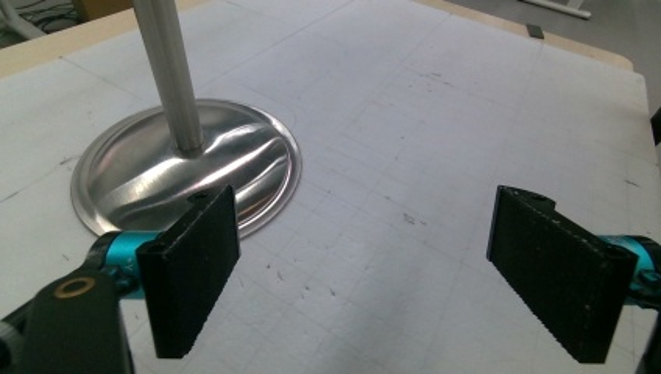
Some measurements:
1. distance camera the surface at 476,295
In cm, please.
19.3
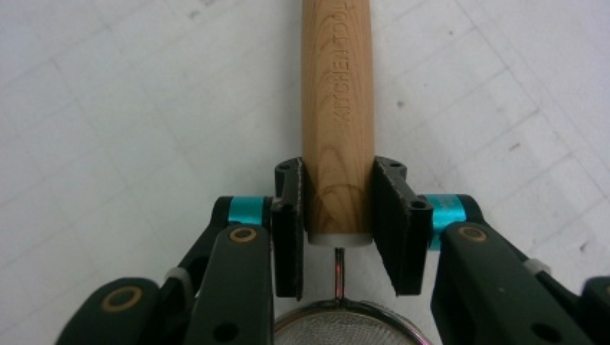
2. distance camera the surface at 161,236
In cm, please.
11.2
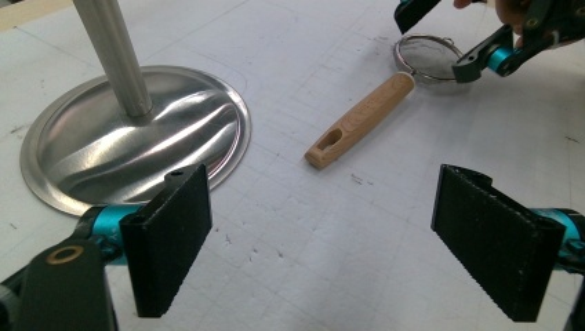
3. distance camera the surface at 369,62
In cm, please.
29.5
